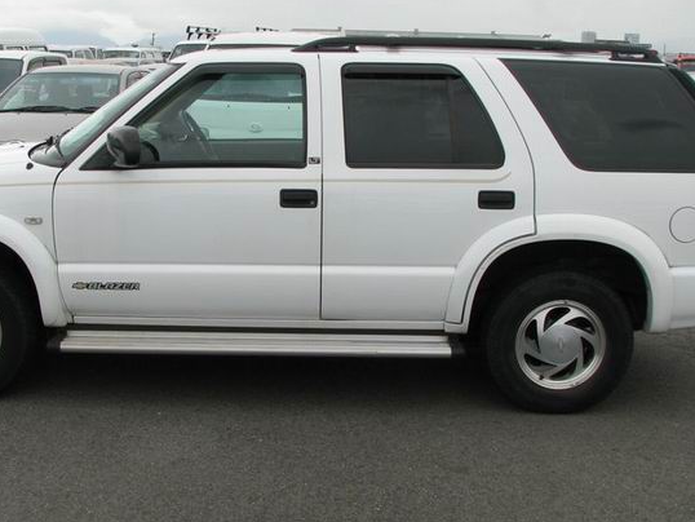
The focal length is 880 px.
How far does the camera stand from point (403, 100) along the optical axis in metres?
4.51

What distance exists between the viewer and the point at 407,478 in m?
3.92

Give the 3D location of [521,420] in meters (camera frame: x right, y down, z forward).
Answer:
(0.89, 0.82, 4.61)

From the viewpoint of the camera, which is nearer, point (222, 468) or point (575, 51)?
point (222, 468)

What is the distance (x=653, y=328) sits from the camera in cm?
463

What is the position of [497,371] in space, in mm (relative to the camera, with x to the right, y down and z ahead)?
(773, 567, 4609)

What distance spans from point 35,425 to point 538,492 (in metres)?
2.40

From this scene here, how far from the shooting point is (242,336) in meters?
4.51

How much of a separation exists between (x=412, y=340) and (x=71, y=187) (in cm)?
189

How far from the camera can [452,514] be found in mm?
3630

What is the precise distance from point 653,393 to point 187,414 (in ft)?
8.57

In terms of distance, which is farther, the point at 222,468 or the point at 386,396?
the point at 386,396

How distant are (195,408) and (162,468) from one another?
0.70m

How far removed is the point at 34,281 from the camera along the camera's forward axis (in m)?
4.43

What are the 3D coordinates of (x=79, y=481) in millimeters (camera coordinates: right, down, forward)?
(-1151, 945, 3769)

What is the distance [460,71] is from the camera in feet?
14.9

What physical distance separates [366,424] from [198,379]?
3.62 ft

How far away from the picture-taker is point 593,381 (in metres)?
4.62

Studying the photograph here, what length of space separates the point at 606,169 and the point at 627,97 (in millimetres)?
426

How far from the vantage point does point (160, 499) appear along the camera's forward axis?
3.64m
